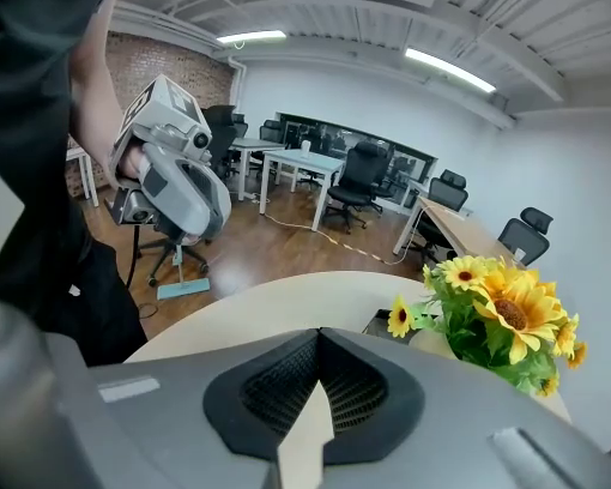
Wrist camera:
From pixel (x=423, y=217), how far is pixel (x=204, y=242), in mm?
roughly 2245 mm

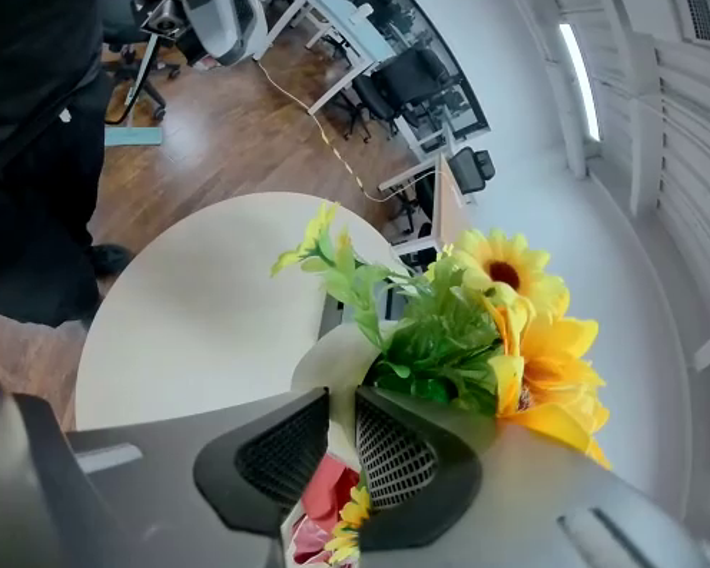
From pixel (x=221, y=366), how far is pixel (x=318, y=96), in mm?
roughly 2451 mm

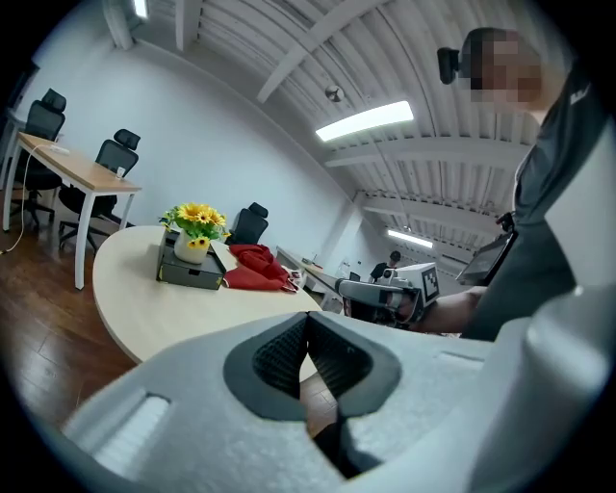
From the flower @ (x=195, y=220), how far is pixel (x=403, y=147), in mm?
roughly 2316 mm

